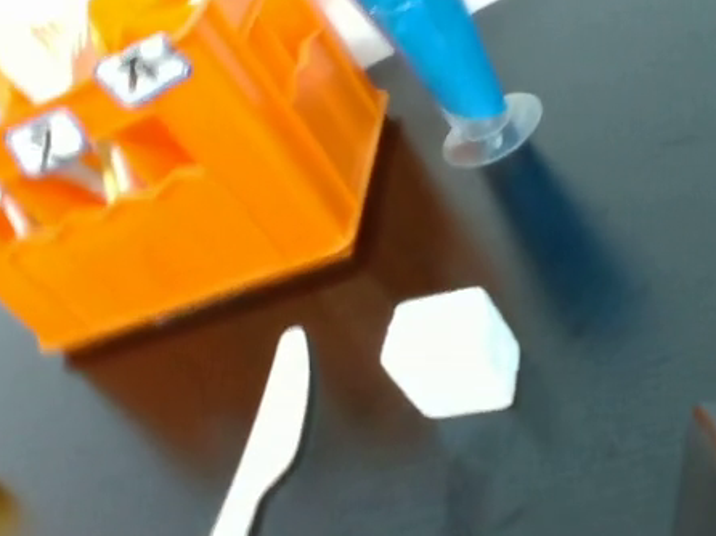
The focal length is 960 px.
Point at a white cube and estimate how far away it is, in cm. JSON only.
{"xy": [451, 353], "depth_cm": 31.9}
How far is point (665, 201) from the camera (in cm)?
36.8
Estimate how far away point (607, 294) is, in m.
0.345
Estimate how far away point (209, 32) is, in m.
0.396
